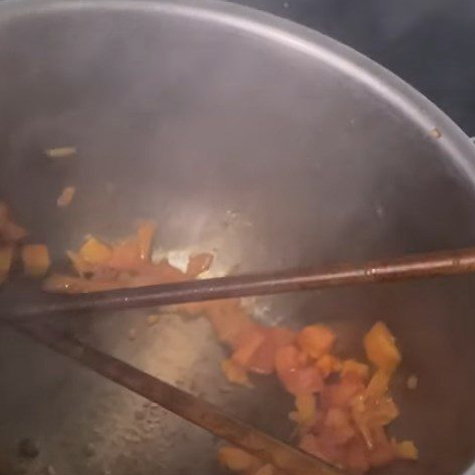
estimated depth of the spot at pixel (61,6):
44 centimeters
direct distance the spot at pixel (28,178)–the pot interior @ (202,187):
5 centimeters
the spot at pixel (312,334) to the spot at pixel (394,241) dist:
4 centimeters
the spot at pixel (61,6) / the diced tomato piece @ (297,371) distance:
13 centimeters
lens-to-pot interior distance:
50 centimeters
the diced tomato piece @ (297,371) depth (from camera):
49 centimeters
